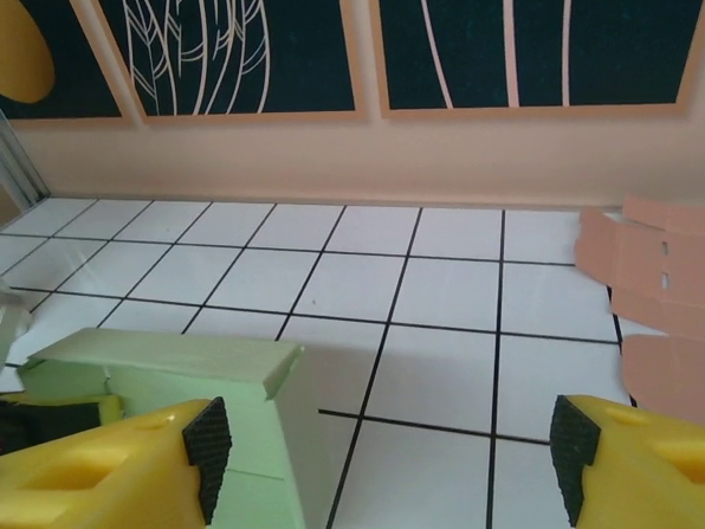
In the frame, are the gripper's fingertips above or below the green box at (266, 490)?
The gripper's fingertips appear above the green box at (266, 490) in the frame.
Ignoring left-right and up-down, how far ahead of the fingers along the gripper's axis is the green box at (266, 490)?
Close to 12.2 centimetres.
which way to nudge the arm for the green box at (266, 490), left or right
Left, I think.
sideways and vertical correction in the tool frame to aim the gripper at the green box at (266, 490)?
The gripper should go 7.1 centimetres left and 18.9 centimetres down.
